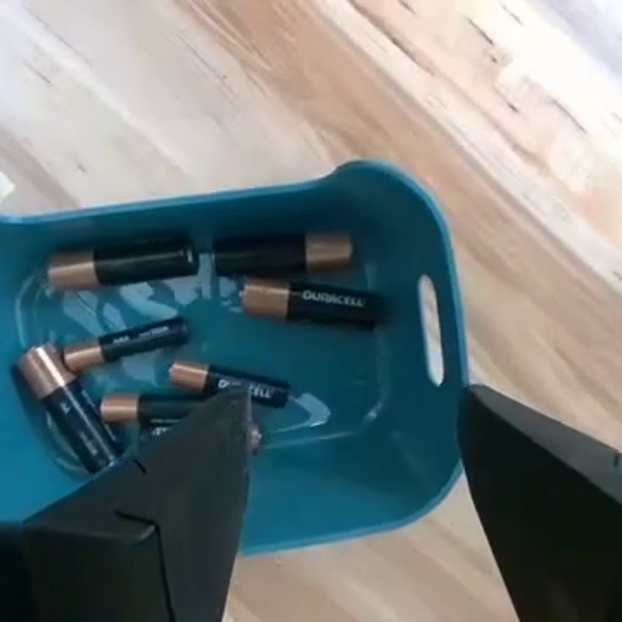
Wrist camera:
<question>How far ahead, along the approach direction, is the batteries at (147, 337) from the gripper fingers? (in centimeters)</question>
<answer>About 9.3 cm, forward only.</answer>
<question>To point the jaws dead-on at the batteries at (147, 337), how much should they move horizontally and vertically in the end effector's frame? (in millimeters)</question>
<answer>You'd move 70 mm left and 25 mm down.</answer>
